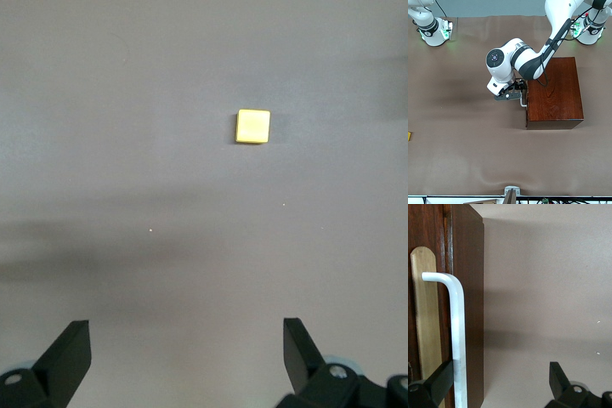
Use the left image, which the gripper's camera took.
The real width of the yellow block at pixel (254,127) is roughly 6 cm.
